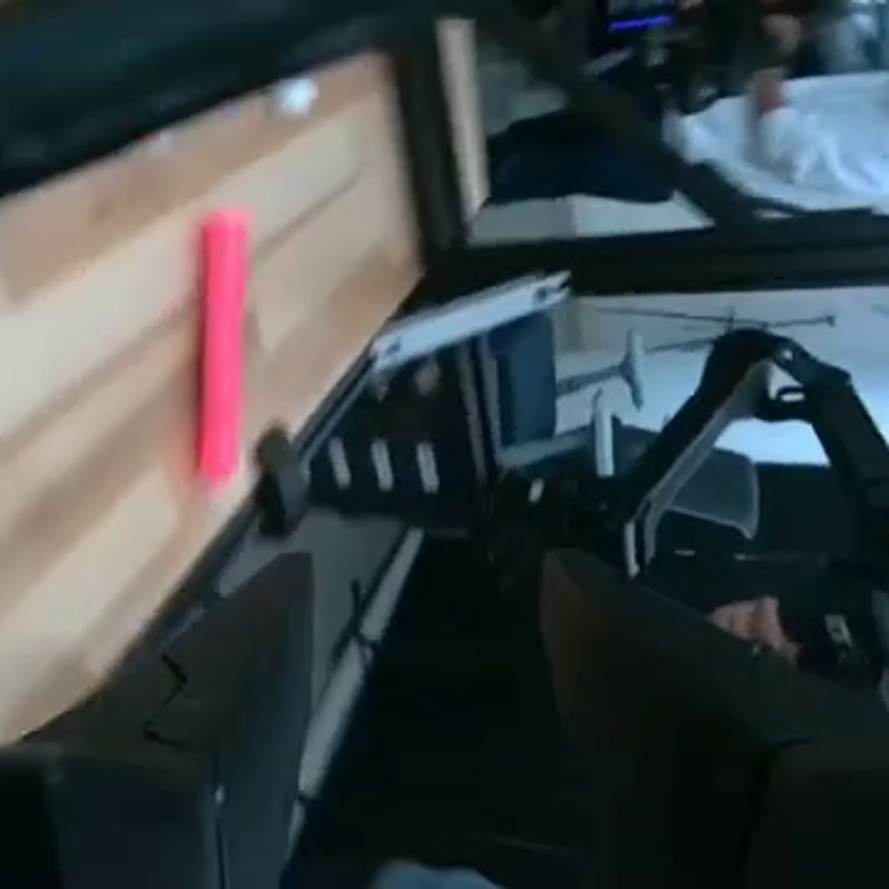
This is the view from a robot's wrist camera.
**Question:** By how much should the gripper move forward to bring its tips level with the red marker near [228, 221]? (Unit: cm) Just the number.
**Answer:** 27.6

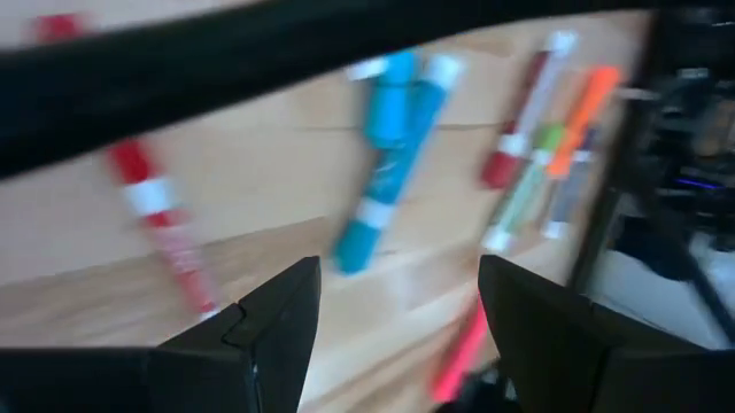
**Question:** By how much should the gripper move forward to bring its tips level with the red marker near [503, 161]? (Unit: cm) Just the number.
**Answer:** 16.4

